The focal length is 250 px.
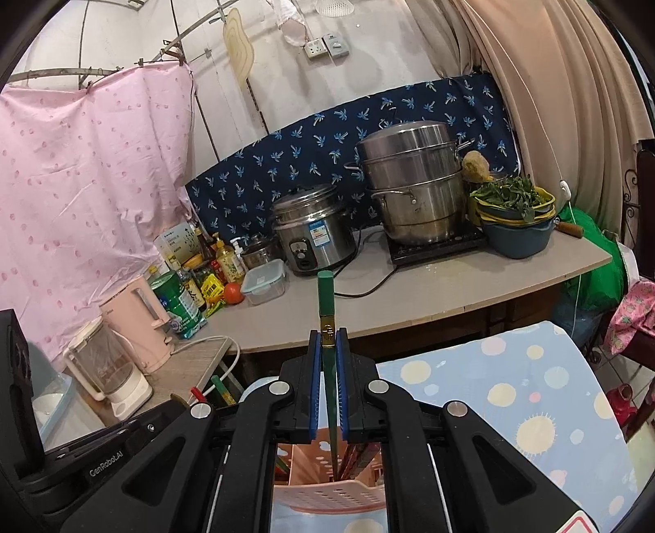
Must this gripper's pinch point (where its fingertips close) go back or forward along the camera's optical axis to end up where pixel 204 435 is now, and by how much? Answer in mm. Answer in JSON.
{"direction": "back", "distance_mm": 78}

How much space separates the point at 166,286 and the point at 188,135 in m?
0.811

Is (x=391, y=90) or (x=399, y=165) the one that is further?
(x=391, y=90)

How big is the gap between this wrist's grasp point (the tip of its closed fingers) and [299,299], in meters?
0.616

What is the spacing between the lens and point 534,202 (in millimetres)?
440

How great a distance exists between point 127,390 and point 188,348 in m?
0.231

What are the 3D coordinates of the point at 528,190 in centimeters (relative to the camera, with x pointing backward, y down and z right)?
(-43.3, -20.0, 46.7)

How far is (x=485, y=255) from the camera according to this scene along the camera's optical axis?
1.956 ft

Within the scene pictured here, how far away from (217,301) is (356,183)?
2.317ft

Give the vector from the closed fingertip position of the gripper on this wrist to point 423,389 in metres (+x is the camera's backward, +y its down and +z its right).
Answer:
(-0.242, 0.152, 0.155)

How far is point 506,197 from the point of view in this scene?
47.9 centimetres

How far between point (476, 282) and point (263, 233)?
3.067 ft

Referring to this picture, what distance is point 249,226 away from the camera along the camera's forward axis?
114.0cm

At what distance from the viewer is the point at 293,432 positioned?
0.062 meters

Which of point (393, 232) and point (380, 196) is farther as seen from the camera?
point (393, 232)

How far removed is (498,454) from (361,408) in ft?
0.144

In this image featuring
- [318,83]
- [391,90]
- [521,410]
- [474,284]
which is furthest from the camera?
[318,83]

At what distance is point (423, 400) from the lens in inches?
13.83

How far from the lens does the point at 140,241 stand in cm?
80.2

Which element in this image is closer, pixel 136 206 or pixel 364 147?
pixel 364 147

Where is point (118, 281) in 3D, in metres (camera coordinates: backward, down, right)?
(-0.653, 0.022, -0.727)

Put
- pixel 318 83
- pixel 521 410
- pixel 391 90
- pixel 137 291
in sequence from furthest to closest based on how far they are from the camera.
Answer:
pixel 318 83, pixel 391 90, pixel 137 291, pixel 521 410

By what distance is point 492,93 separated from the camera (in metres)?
0.642

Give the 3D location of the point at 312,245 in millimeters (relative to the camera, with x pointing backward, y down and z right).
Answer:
(-777, -92, -53)

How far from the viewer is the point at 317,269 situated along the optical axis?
31.94 inches

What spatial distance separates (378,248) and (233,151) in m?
0.817

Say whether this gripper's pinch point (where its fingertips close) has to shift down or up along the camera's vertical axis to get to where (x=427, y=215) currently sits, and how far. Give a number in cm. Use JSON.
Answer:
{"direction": "up", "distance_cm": 19.2}
